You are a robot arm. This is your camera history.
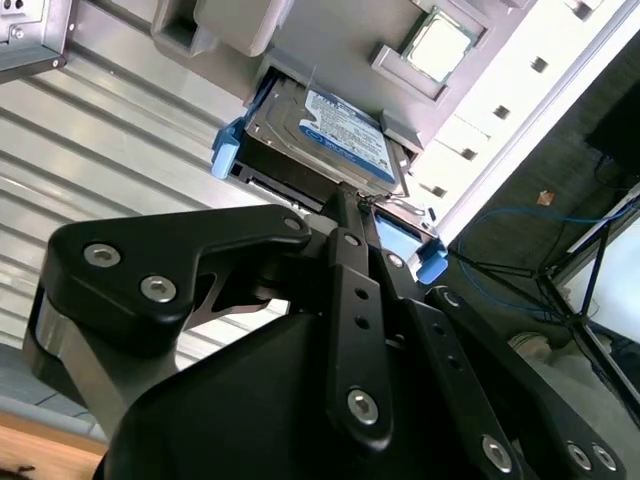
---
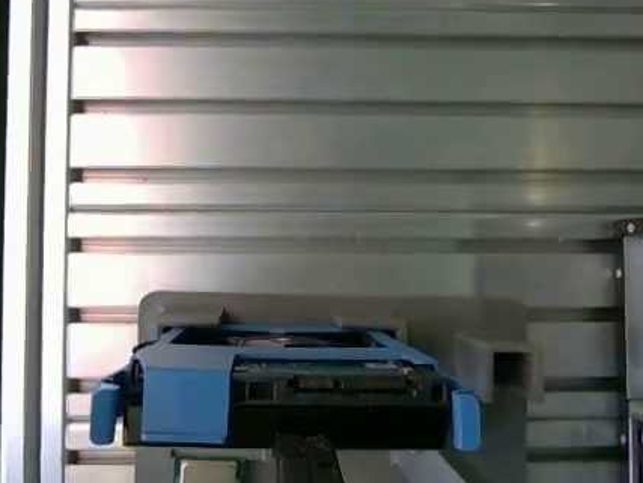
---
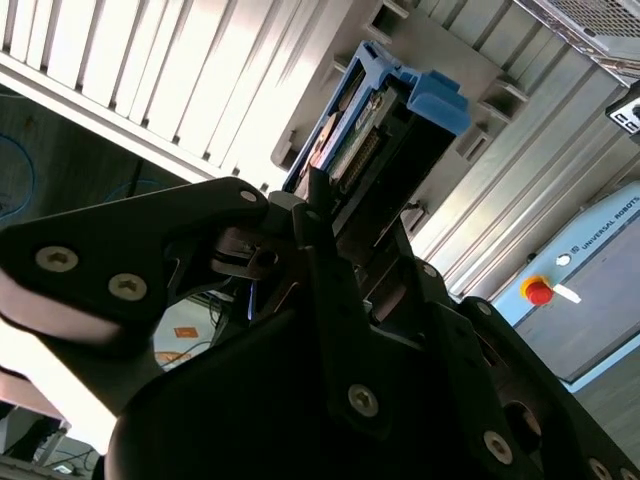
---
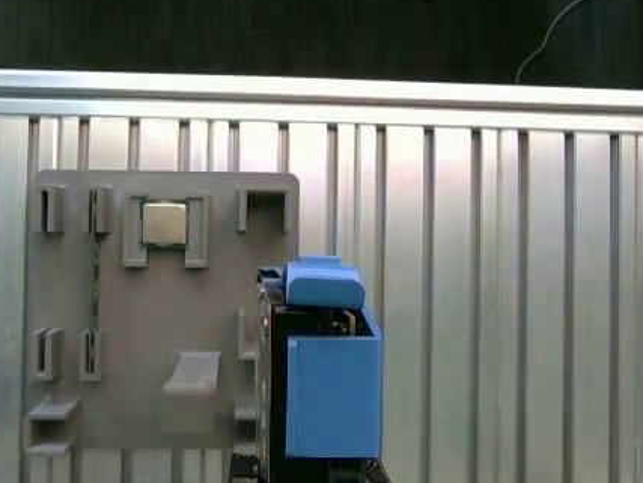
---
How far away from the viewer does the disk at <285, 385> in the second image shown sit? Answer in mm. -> 185 mm
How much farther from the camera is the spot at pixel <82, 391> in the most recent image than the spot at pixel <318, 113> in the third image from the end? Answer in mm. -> 105 mm
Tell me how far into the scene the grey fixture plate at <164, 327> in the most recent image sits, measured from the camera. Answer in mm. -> 456 mm
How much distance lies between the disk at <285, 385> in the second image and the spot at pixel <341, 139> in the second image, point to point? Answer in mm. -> 190 mm
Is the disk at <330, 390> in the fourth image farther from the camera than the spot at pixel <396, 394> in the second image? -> no
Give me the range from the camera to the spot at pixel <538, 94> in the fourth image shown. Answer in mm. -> 506 mm
